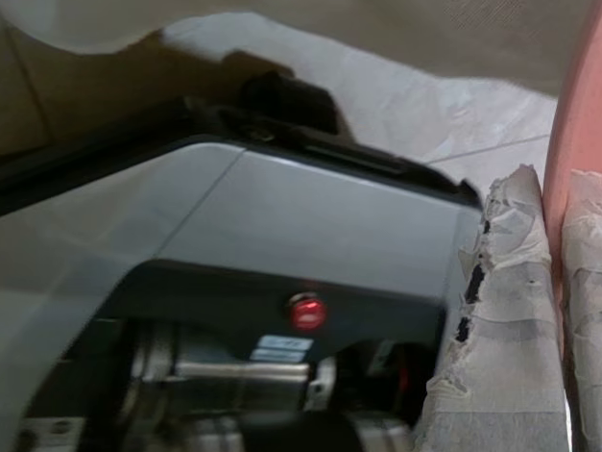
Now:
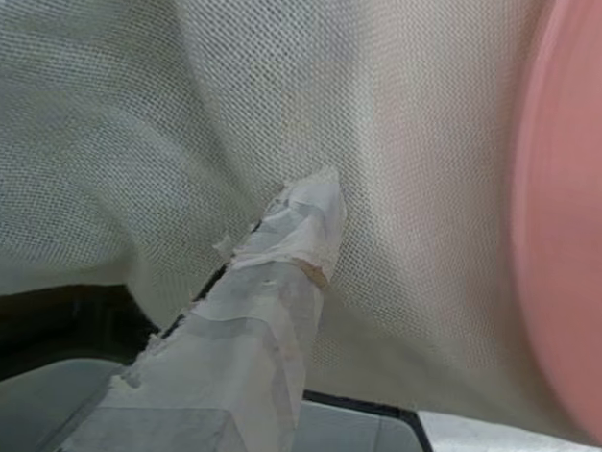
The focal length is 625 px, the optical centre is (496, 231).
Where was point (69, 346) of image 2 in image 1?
[195, 133]
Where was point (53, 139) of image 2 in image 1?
out of view
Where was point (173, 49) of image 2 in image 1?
out of view
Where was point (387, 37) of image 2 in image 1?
out of view
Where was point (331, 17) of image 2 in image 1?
out of view
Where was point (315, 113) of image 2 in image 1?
out of view
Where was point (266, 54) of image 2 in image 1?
out of view
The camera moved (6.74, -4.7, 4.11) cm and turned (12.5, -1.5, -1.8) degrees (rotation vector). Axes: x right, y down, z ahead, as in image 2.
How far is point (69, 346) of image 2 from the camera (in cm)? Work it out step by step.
Match in image 1: (195, 133)
Lens distortion: small
With the camera's turn undone = (195, 133) rotated by (-12.5, 1.5, 1.8) degrees = (219, 262)
Shift in x = 219 - 69 = 150 px
Pixels from centre = 219 - 496 = -277 px
Depth = (focal length * move right - pixels from centre * move ahead) / shift = (625 * 6.74 - (-277) * 4.11) / 150 = (4212.5 - (-1138.47)) / 150 = 5350.97 / 150 = 35.7 cm
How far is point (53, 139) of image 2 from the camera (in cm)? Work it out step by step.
Match in image 1: out of view, so can't triangulate
Estimated depth ~ 10.9 cm
